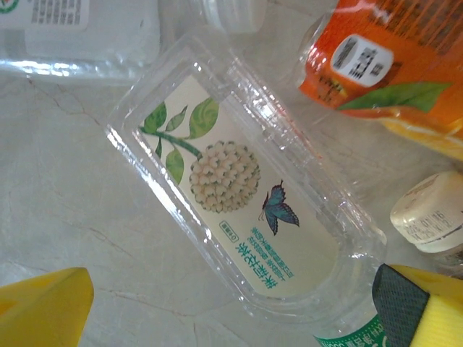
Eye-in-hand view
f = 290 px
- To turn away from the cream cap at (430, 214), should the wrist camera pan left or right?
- Left
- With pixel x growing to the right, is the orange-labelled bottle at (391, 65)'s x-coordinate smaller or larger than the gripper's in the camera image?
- Larger
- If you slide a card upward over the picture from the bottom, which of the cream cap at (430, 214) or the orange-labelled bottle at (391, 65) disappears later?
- The orange-labelled bottle
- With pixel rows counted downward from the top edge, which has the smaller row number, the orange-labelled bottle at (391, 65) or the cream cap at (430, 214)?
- The orange-labelled bottle
